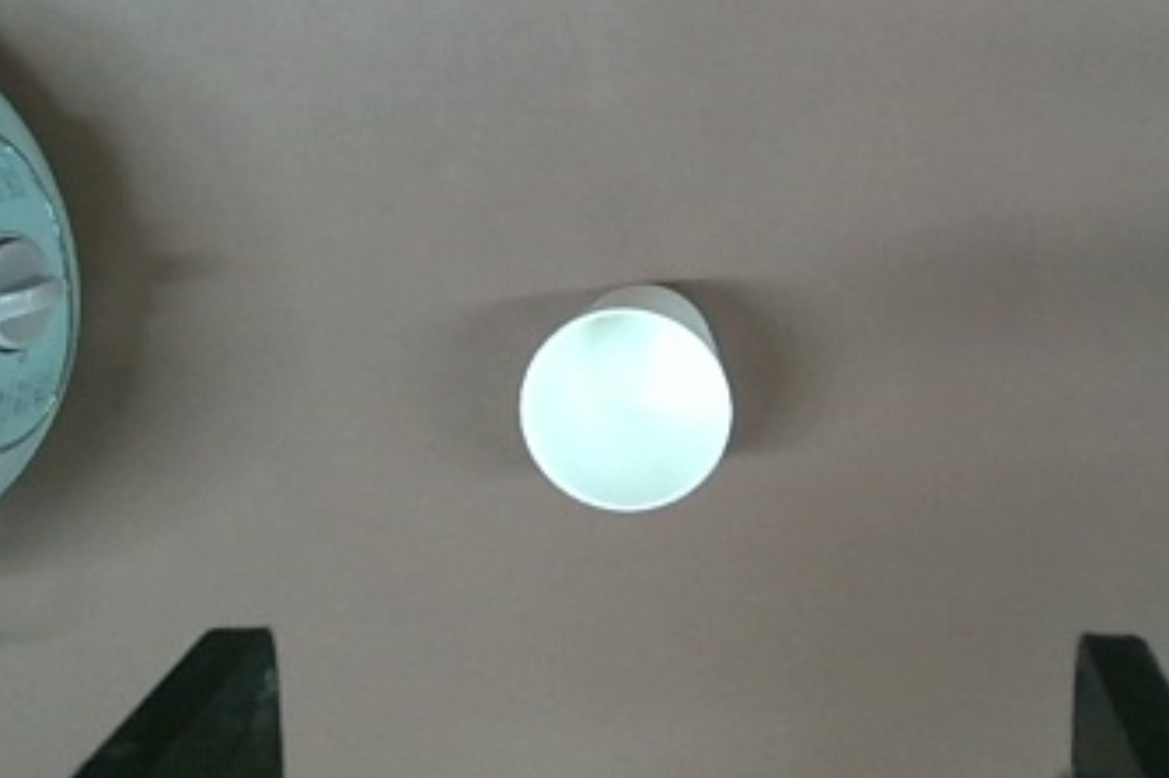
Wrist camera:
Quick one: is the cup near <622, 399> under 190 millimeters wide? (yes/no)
Yes.
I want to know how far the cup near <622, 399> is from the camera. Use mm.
Approx. 492 millimeters.
